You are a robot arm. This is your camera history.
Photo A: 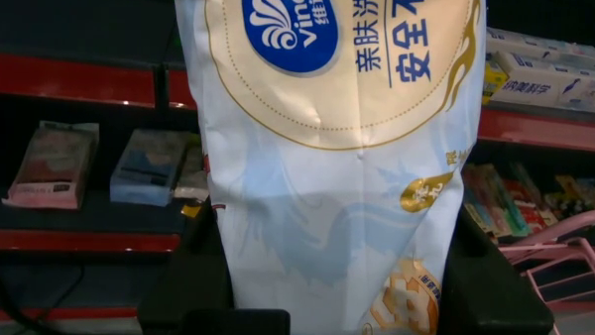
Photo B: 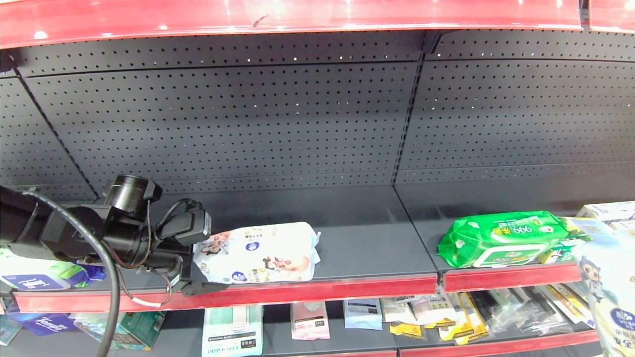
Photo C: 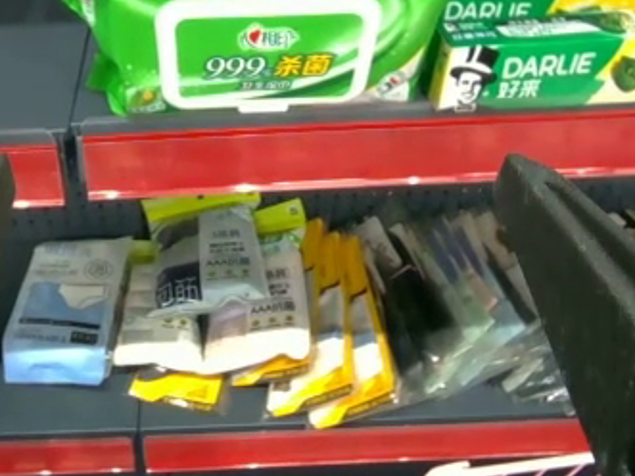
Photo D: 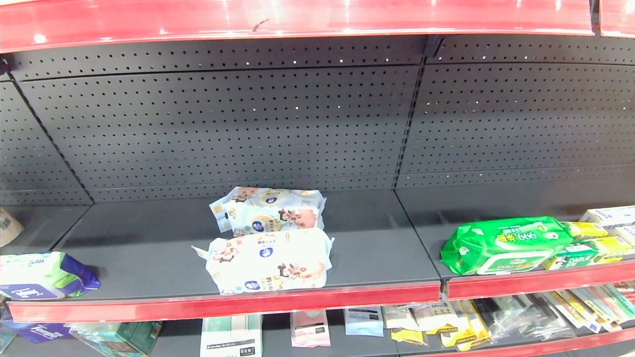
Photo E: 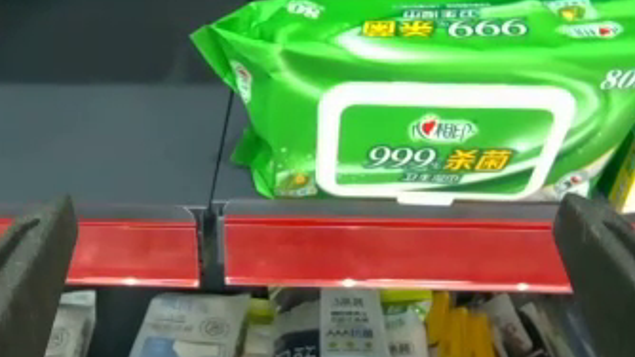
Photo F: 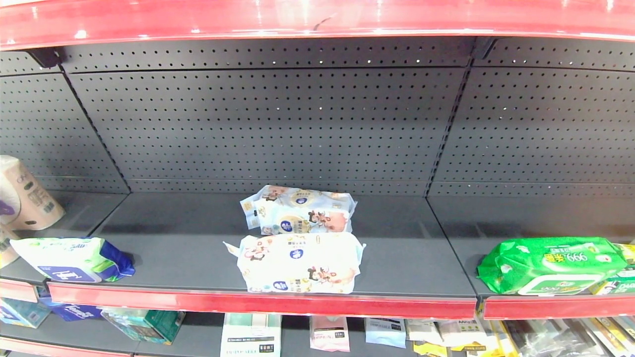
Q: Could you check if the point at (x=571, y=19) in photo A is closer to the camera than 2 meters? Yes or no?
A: yes
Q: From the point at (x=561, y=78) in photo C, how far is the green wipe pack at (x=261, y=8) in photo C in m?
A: 0.184 meters
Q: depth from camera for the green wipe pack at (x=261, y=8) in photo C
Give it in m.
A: 0.307 meters
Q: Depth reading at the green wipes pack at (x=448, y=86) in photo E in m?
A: 0.286 meters
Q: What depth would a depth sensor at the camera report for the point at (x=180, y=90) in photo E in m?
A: 0.453 meters
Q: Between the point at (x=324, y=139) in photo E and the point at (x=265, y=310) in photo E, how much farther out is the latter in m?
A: 0.450 meters
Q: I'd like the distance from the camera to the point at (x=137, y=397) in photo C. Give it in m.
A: 0.678 meters
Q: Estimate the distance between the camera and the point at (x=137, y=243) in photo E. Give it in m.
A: 0.349 meters
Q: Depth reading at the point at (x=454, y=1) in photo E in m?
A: 0.320 meters
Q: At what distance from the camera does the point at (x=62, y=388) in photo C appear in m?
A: 0.674 meters
